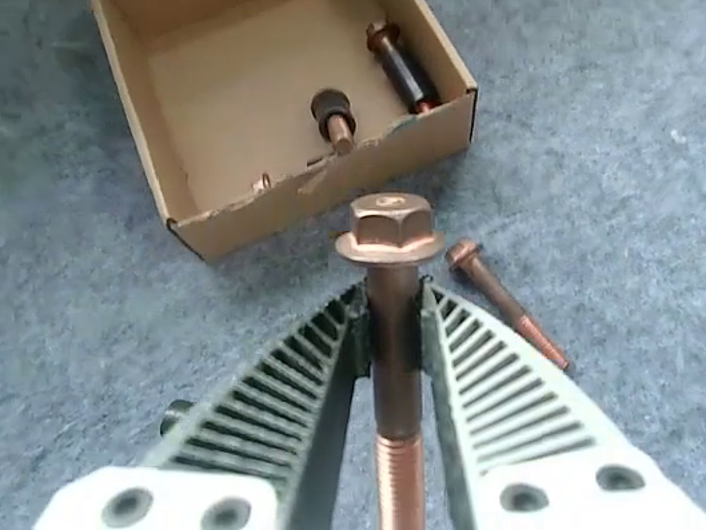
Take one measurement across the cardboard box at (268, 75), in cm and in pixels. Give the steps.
True span ≈ 15.1 cm
Edge pixels: (131, 126), (433, 16)
Span in the image = sqrt((433 - 131)^2 + (126 - 16)^2) = 321 px
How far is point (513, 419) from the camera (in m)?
0.085
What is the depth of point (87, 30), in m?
0.372
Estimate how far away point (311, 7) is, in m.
0.365
